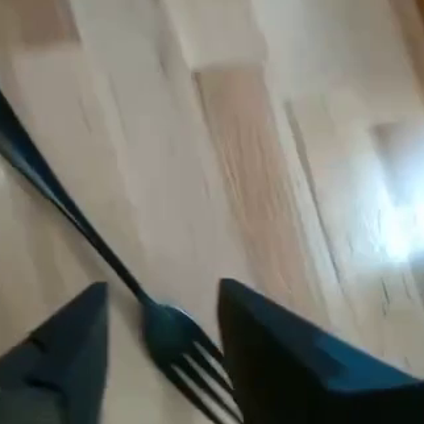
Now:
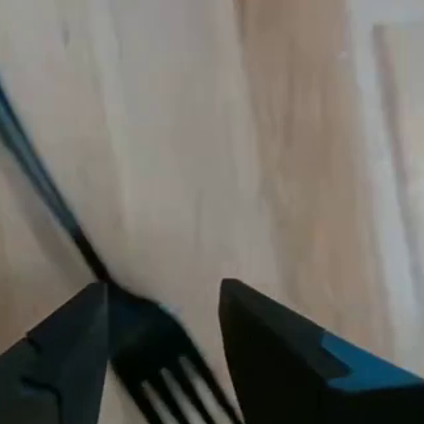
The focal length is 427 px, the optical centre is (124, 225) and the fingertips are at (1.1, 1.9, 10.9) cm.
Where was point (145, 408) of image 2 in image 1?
[178, 384]
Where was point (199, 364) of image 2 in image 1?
[209, 347]
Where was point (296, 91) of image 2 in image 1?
[243, 147]
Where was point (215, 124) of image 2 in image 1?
[194, 175]
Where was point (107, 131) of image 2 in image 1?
[124, 188]
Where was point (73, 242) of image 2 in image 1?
[112, 270]
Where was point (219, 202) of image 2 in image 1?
[205, 228]
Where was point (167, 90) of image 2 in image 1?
[160, 155]
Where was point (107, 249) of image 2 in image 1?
[137, 272]
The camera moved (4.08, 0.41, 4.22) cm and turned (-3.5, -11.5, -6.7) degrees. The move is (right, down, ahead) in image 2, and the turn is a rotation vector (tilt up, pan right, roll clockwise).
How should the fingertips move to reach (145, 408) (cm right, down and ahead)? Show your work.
In image 1: (178, 384)
Lens distortion: small
Corrected for the turn = (178, 384) rotated by (3.5, 11.5, 6.7) degrees = (248, 371)
Disparity in x = 248 - 145 = 103 px
Pixels from centre = 248 - 124 = 124 px
Depth = (focal length * move right - pixels from centre * move ahead) / disparity = (427 * 4.08 - 124 * 4.22) / 103 = (1742.16 - 523.28) / 103 = 1218.88 / 103 = 11.8 cm
Right of the camera = (x - centre x) * depth / focal length = (145 - 124) * 11.8 / 427 = 0.6 cm
Down from the camera = (y - centre y) * depth / focal length = (408 - 225) * 11.8 / 427 = 5.1 cm
Offset = (right, down, depth) - fingertips = (0.6, 5.1, 11.8) - (1.1, 1.9, 10.9) = (-0.5, 3.2, 0.9) cm
Between the fingers? no
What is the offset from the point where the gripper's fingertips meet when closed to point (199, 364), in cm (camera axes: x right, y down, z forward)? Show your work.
In image 1: (209, 347)
Lens distortion: small
Corrected for the turn = (209, 347) rotated by (3.5, 11.5, 6.7) degrees = (286, 340)
Disparity in x = 286 - 199 = 87 px
Pixels from centre = 286 - 124 = 162 px
Depth = (focal length * move right - pixels from centre * move ahead) / disparity = (427 * 4.08 - 162 * 4.22) / 87 = (1742.16 - 683.64) / 87 = 1058.52 / 87 = 12.2 cm
Right of the camera = (x - centre x) * depth / focal length = (199 - 124) * 12.2 / 427 = 2.1 cm
Down from the camera = (y - centre y) * depth / focal length = (364 - 225) * 12.2 / 427 = 4.0 cm
Offset = (right, down, depth) - fingertips = (2.1, 4.0, 12.2) - (1.1, 1.9, 10.9) = (1.0, 2.1, 1.3) cm
Between the fingers? no
